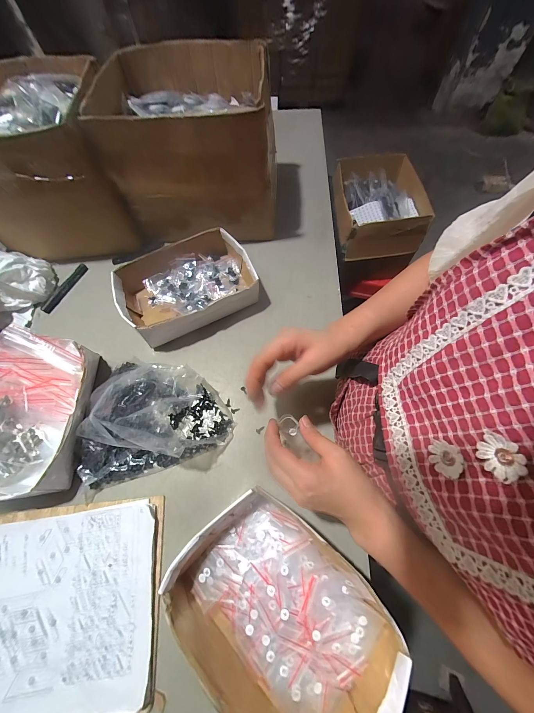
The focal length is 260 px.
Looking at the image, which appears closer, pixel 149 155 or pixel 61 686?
pixel 61 686

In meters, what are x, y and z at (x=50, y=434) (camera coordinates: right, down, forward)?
(-0.342, 0.123, 0.408)

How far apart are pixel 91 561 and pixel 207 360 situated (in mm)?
330

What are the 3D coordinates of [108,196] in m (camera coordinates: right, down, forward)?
(-0.310, -0.312, 0.504)

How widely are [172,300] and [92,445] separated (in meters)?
0.294

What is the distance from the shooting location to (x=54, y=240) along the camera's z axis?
56.2 centimetres

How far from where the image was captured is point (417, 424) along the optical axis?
21.7 cm

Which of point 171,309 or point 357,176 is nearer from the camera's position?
point 171,309

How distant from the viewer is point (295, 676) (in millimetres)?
300

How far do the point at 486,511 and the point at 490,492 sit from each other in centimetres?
1.2

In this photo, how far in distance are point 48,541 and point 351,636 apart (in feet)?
1.376

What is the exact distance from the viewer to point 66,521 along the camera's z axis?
14.66 inches

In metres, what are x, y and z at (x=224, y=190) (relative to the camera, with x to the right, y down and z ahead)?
(-0.083, -0.324, 0.506)

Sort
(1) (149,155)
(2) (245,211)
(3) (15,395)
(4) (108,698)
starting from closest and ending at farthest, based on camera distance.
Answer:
(4) (108,698), (3) (15,395), (1) (149,155), (2) (245,211)

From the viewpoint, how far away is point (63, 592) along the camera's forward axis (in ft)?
1.114

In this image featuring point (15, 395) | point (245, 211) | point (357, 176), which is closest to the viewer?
point (15, 395)

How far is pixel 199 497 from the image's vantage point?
15.28 inches

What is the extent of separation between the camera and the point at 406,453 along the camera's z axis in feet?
0.715

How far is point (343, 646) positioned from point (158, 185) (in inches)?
29.94

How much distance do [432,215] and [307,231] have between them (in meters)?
0.396

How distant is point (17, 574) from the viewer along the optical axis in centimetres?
34.5

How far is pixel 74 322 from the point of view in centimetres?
52.7

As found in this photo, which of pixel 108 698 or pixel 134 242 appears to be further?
pixel 134 242
